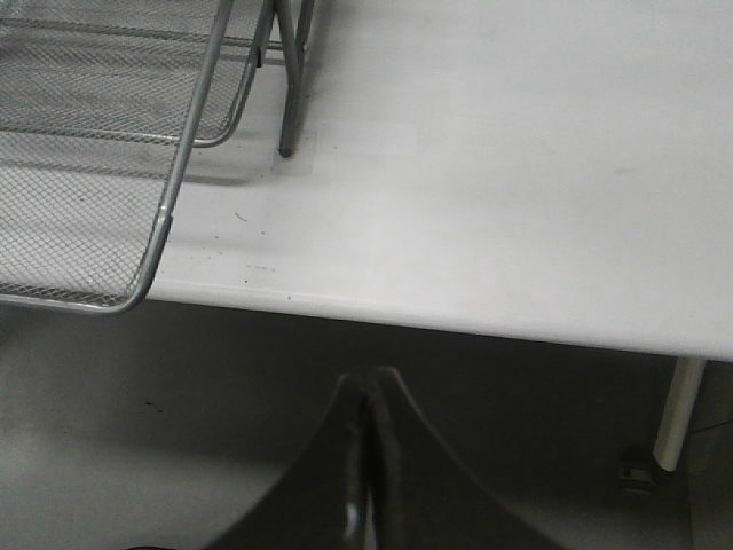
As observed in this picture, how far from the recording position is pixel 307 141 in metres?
0.42

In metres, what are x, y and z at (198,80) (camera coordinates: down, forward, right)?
(-0.095, 0.297, -0.086)

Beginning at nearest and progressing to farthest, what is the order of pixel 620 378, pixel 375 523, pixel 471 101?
1. pixel 375 523
2. pixel 471 101
3. pixel 620 378

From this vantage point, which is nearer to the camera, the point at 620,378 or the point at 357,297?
the point at 357,297

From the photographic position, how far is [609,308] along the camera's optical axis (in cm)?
36.0

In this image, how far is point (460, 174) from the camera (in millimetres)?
405

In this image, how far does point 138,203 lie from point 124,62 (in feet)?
0.41

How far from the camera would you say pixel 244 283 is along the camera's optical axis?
0.38 metres

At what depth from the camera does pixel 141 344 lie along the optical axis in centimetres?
110.8

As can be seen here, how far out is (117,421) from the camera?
1055mm

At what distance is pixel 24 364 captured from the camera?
1115mm

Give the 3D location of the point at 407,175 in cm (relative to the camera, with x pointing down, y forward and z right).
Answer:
(-6.2, 40.7, 3.2)

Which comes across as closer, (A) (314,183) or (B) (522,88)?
(A) (314,183)

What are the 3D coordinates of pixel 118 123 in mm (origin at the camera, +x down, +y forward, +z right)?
(-98, 403, -173)

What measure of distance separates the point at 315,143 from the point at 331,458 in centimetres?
36.2

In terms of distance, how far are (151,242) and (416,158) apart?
8.47 inches

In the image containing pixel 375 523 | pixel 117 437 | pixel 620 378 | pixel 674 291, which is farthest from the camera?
pixel 117 437

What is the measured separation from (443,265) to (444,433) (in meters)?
0.68

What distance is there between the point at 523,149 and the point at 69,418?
100.7 centimetres

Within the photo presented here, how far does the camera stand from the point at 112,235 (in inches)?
15.58

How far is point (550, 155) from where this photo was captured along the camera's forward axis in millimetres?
409

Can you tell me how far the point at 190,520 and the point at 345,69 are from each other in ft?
2.77

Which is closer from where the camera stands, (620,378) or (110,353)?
(620,378)
